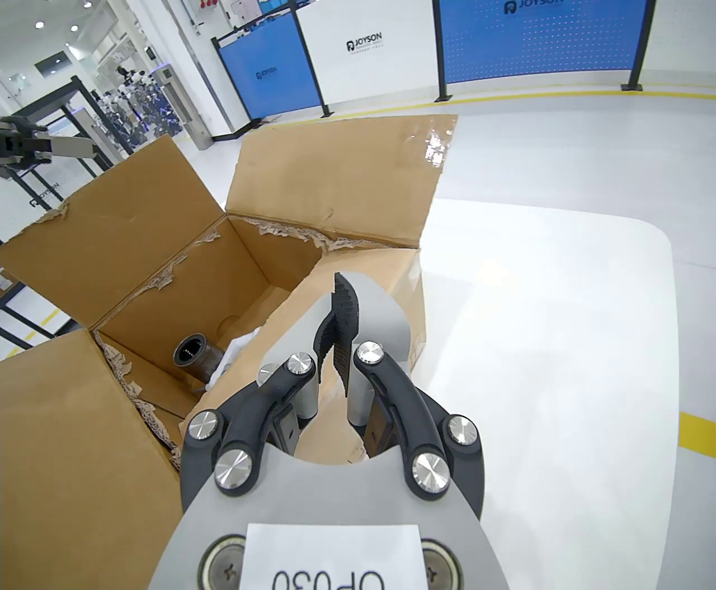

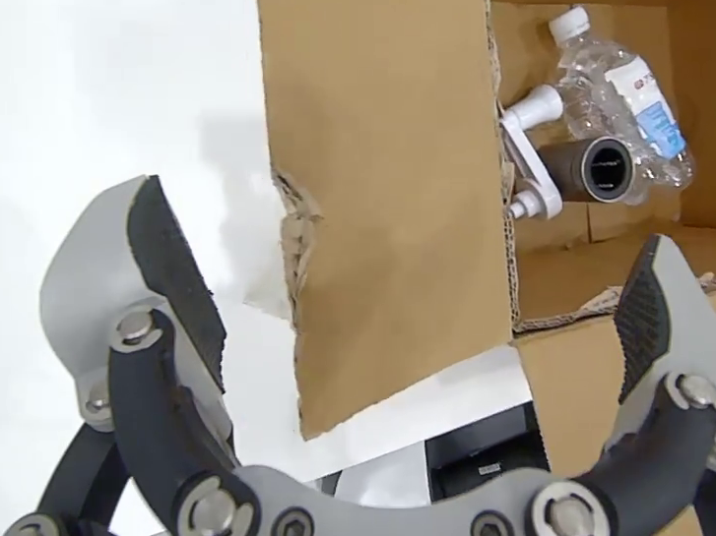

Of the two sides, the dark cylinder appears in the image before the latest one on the left.
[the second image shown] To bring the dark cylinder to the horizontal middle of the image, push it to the left.
